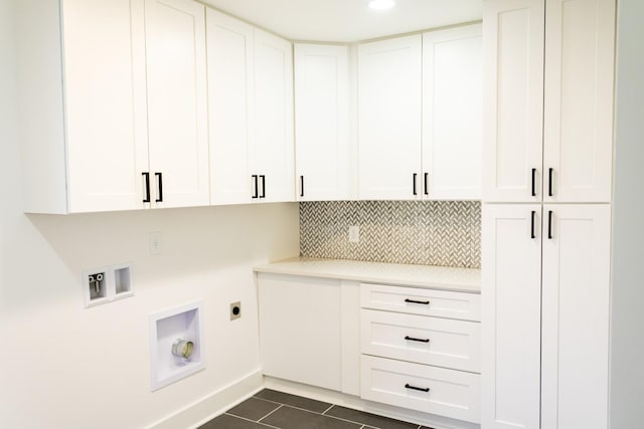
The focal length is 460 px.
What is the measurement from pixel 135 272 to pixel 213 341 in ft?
2.51

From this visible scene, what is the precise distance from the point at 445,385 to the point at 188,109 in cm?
208

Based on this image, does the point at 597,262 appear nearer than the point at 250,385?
Yes

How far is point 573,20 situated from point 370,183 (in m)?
1.45

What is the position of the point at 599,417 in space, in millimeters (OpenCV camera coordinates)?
(1325, 972, 2213)

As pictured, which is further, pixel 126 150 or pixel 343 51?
pixel 343 51

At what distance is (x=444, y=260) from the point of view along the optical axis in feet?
10.5

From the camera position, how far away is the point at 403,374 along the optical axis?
2.78 meters

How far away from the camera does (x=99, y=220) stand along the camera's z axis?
2256mm

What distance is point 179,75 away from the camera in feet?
7.57

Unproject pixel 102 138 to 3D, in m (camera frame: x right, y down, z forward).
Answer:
(-0.92, -0.32, 1.94)

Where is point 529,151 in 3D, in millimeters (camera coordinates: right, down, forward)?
(1029, -314, 2293)

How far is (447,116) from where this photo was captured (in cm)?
285

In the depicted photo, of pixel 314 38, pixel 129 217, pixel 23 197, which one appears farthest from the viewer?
pixel 314 38

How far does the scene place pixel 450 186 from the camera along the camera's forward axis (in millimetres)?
2869

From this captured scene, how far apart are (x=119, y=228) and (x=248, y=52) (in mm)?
1260

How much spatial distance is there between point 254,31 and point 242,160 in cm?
79

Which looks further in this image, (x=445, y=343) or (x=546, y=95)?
(x=445, y=343)

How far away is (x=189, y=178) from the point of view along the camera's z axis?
2381 mm

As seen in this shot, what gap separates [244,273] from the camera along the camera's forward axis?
320 centimetres

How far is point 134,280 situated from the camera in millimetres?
2438

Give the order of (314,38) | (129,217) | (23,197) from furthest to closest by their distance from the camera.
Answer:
(314,38) > (129,217) > (23,197)

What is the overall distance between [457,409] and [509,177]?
1.33 m
